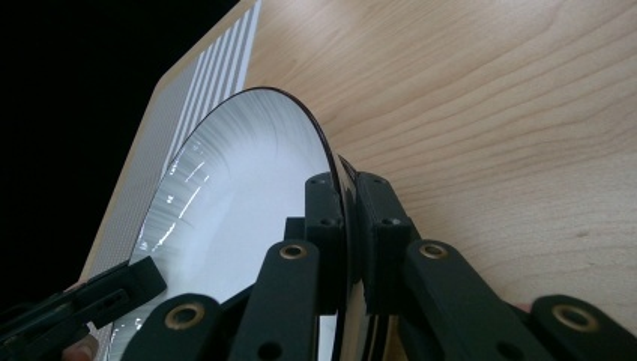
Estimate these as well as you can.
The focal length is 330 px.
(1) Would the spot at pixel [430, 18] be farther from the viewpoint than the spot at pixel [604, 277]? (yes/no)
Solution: yes
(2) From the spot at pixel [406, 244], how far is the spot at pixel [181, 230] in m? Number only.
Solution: 0.169
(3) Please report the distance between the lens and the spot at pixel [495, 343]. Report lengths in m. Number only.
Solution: 0.046
